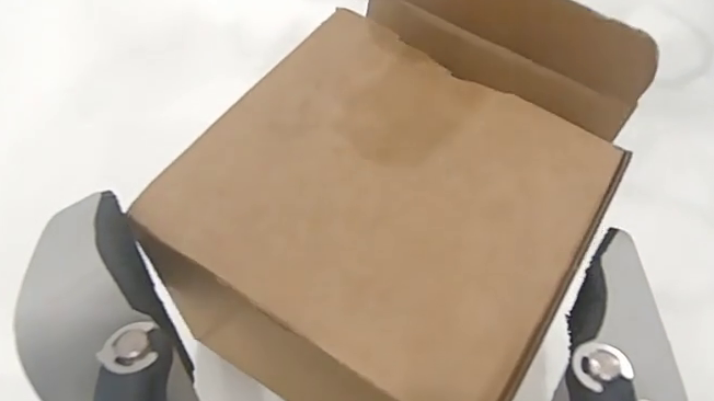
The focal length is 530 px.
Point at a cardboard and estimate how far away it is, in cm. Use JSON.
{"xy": [378, 235], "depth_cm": 10.9}
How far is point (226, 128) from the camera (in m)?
0.12
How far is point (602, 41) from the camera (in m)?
0.12
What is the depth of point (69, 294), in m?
0.09
